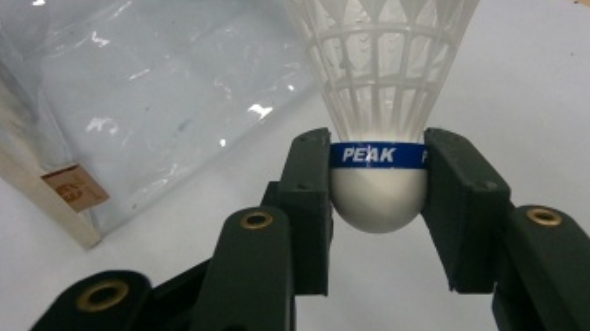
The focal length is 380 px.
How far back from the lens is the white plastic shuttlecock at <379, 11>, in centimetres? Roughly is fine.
Approximately 9 centimetres.
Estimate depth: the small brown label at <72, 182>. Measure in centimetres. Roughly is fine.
Approximately 19 centimetres.
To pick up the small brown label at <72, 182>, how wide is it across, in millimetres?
Approximately 19 millimetres.
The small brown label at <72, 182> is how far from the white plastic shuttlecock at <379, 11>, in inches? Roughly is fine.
Approximately 7 inches.
